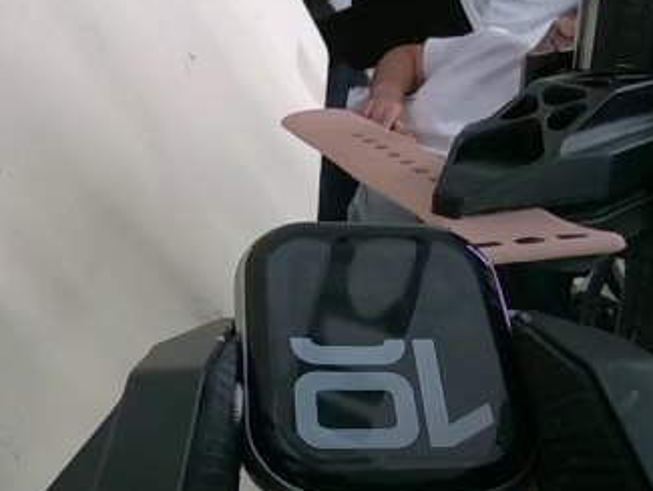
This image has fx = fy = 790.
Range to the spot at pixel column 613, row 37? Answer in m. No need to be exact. Around 0.17 metres.
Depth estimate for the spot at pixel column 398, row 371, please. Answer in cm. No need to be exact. 10 centimetres or so.
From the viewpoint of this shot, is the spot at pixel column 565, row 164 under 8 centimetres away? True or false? False
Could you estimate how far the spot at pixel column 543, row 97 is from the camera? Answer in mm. About 145 millimetres from the camera.
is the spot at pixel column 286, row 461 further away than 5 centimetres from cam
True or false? True
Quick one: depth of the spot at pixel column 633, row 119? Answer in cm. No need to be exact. 15 centimetres from the camera.
